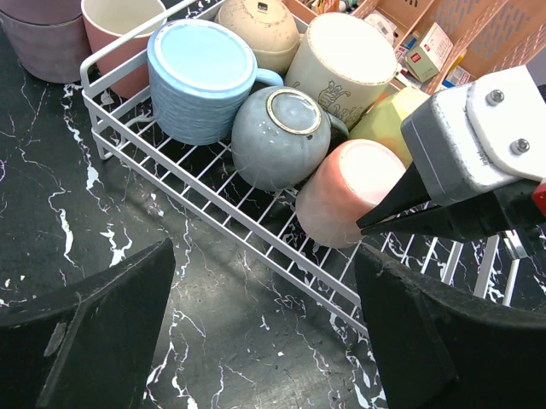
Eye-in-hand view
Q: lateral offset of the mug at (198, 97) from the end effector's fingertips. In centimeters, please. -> Roughly 5.9 centimeters to the left.
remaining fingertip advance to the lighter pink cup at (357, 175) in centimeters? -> Estimated 12.9 centimeters.
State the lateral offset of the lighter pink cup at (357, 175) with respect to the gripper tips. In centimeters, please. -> I'd say 8.0 centimeters to the right.
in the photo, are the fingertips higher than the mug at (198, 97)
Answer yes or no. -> No.
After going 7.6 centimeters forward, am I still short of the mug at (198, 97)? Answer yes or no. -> Yes.
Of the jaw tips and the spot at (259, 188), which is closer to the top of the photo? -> The spot at (259, 188) is closer to the top edge than the jaw tips.
